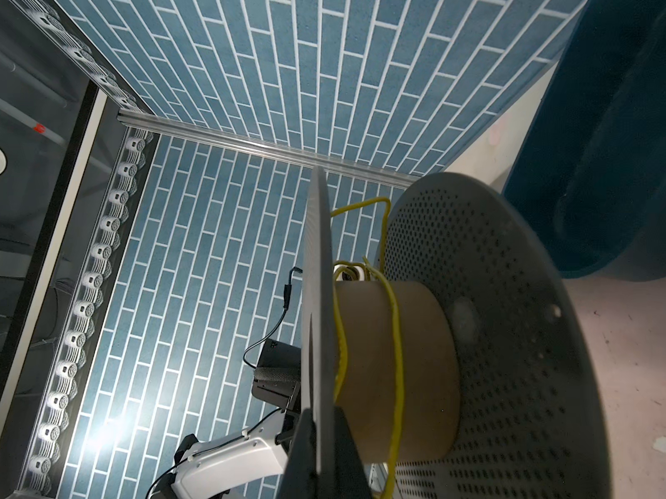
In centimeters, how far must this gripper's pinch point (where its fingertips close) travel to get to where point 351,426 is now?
4.1

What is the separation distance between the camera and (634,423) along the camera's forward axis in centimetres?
21.9

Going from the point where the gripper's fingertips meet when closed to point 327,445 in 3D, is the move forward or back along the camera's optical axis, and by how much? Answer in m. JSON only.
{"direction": "back", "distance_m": 0.024}

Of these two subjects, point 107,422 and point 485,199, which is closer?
point 485,199

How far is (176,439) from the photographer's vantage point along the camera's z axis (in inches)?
28.25

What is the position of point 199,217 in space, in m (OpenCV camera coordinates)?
(-0.399, -0.086, 0.821)

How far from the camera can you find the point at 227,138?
2.767 feet

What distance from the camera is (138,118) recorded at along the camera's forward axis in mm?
823

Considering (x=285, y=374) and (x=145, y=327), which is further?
(x=145, y=327)

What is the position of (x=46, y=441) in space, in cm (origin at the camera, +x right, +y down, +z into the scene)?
(-76.8, 47.9, 69.4)

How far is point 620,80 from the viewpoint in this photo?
0.948ft

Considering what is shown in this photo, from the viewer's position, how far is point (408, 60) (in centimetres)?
49.2

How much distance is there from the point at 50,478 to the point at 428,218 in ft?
3.67

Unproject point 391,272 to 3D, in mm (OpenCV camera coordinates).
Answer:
(42, 17, 207)

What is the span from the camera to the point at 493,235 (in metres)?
0.11

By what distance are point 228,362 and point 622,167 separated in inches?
32.53

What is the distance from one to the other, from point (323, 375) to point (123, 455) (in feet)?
3.16

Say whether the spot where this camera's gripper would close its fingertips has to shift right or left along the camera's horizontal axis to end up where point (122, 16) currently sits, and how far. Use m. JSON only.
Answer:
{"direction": "left", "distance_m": 0.377}

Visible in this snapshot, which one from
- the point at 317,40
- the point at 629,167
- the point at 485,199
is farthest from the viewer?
the point at 317,40

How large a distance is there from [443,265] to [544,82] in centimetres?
42.7

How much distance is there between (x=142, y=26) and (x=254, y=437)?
692 millimetres

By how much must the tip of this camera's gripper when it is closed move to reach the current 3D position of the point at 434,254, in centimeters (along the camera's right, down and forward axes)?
(6.0, -5.1, 6.1)

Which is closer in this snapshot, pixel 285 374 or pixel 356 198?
pixel 285 374

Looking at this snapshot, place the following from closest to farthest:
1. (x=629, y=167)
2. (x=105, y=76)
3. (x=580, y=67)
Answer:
(x=629, y=167) → (x=580, y=67) → (x=105, y=76)

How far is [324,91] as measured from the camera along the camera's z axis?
60.1 centimetres

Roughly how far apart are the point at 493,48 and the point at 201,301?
0.82 meters

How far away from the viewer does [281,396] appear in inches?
13.60
